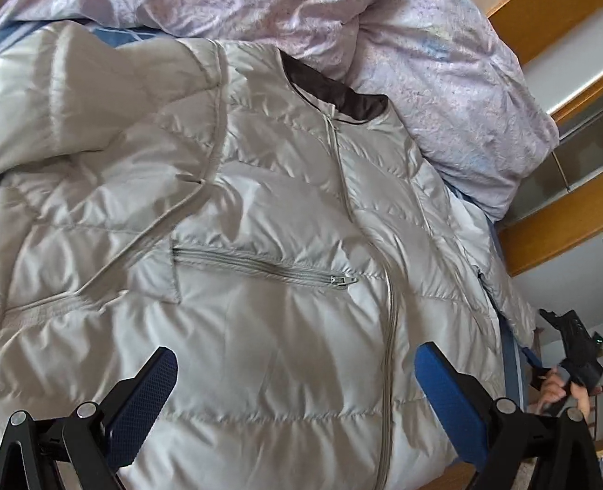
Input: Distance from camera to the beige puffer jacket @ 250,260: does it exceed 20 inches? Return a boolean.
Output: False
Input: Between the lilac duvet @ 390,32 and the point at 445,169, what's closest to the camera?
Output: lilac duvet @ 390,32
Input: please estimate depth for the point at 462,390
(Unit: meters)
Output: 0.069
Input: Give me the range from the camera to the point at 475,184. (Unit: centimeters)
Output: 55.6
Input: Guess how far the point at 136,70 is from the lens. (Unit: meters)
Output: 0.210
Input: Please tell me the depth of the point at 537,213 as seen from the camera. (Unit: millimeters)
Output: 1238
